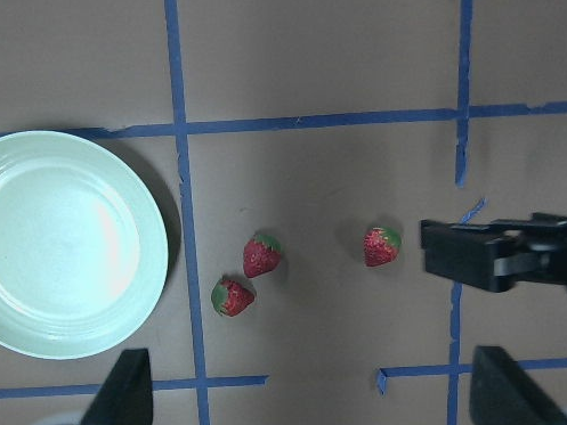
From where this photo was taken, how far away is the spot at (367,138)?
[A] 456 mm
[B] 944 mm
A
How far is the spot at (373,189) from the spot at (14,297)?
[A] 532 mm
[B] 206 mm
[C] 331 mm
C
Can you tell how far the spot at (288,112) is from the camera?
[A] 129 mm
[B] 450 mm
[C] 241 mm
B
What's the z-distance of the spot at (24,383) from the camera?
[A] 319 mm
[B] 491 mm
B
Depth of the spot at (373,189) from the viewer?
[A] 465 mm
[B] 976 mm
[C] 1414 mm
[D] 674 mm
A
